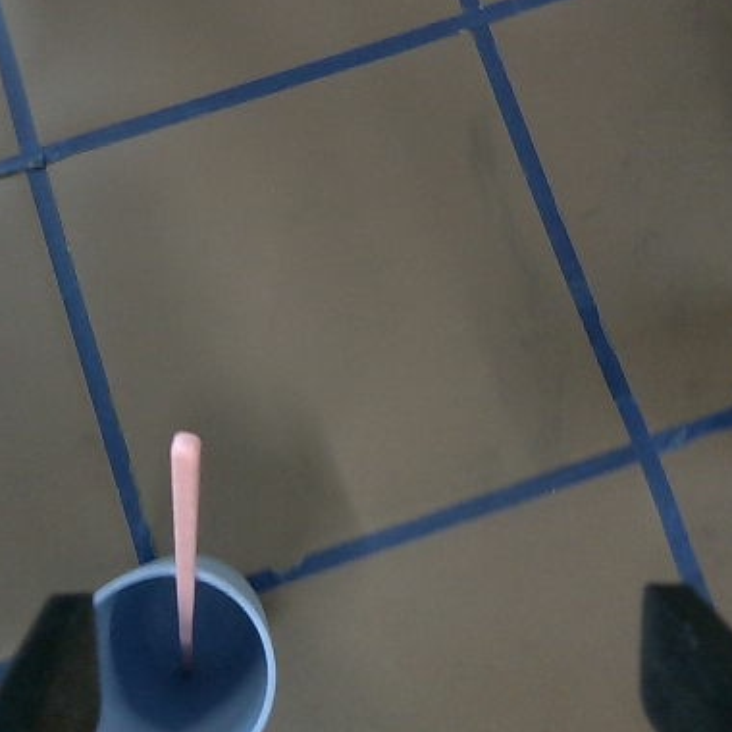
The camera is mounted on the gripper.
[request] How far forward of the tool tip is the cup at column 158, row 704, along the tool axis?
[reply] Around 209 mm to go.
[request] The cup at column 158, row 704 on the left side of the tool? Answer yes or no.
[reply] Yes.
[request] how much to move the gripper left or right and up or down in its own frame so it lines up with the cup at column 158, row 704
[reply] Move 72 mm left and 146 mm down.
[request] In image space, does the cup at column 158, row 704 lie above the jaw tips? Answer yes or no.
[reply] No.
